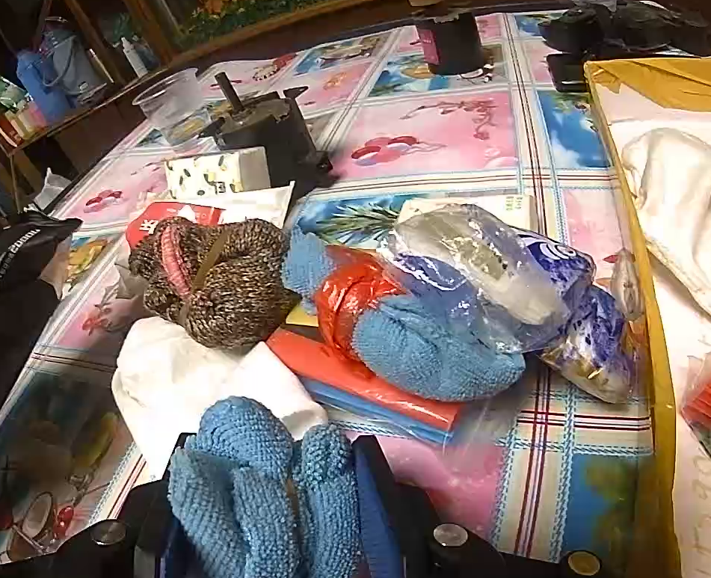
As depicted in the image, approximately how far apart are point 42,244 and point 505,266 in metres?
0.188

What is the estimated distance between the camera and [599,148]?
245 millimetres

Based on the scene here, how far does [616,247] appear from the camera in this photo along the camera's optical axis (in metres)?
0.187

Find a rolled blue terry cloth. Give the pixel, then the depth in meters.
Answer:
(262, 513), 0.084 meters

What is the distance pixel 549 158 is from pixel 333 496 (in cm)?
23.4

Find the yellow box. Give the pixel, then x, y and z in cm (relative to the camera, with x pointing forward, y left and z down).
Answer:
(647, 289), at (11.4, -8.6, -0.2)

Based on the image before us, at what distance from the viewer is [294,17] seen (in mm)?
1196

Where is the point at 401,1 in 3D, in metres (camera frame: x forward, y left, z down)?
(1.105, -0.164, -0.800)

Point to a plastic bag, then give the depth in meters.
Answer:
[480, 265], 0.117 meters

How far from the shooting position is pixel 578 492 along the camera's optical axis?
12.0cm

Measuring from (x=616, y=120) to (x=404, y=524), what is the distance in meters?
0.277

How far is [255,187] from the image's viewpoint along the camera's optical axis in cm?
25.2

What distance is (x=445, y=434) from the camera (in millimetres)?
137

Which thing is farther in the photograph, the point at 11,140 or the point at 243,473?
the point at 11,140

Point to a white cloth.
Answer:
(677, 184)

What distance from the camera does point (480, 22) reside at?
0.520m

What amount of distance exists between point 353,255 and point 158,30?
1.629 meters

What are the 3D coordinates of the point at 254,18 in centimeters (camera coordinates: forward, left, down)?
(126.9, 28.2, -87.7)

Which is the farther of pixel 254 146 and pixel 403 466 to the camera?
pixel 254 146

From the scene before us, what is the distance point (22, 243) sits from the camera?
0.167 m

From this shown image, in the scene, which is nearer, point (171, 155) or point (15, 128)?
point (171, 155)
